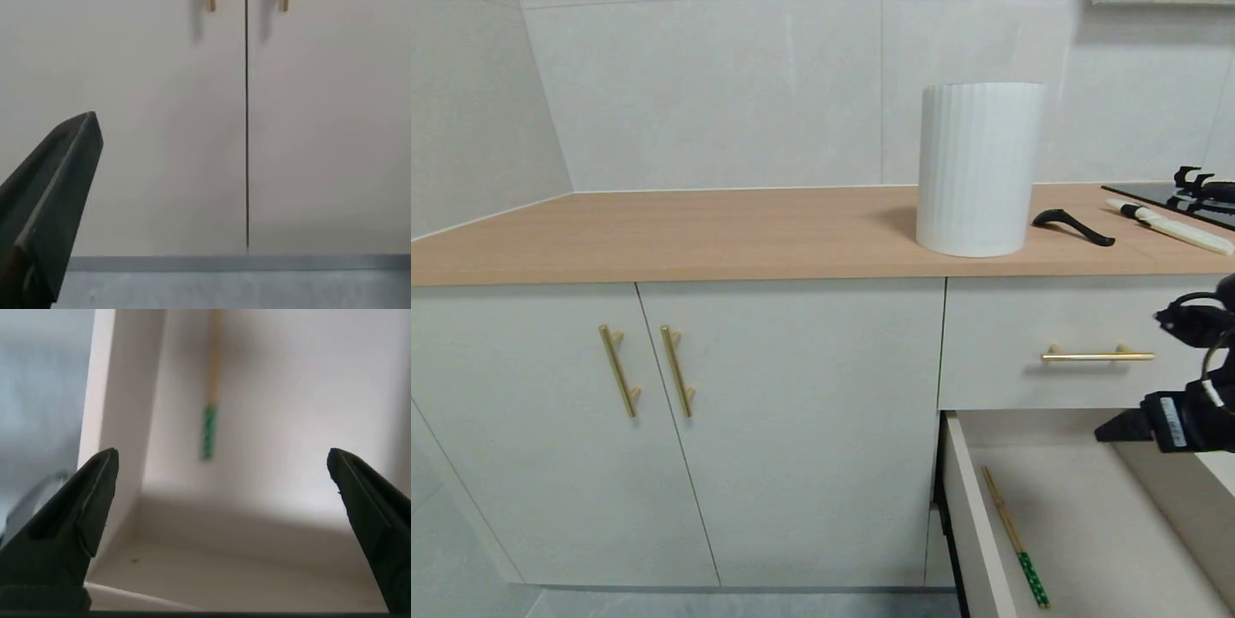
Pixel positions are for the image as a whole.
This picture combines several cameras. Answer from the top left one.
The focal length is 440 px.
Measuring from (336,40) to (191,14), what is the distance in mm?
177

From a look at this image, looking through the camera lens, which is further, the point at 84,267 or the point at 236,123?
the point at 84,267

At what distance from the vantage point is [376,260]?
0.845 meters

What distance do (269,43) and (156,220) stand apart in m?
0.353

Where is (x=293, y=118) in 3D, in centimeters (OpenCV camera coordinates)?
(12.2, -5.0, 59.9)

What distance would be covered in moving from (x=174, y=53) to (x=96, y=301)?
20.71 inches

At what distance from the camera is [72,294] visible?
0.862 meters

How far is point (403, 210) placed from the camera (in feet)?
2.290

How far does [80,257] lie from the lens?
864 mm

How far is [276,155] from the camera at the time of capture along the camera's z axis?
64.0 centimetres

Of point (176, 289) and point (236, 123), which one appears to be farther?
point (176, 289)

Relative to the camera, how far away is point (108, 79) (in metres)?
0.578

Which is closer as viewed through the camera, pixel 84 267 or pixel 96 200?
pixel 96 200

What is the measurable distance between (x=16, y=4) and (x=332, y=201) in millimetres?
515

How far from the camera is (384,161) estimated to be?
2.088 ft

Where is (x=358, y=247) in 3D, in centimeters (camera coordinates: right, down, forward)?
(26.8, 16.1, 75.7)

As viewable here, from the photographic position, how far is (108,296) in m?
0.855

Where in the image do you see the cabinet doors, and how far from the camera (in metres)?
(256, 56), 0.545 metres
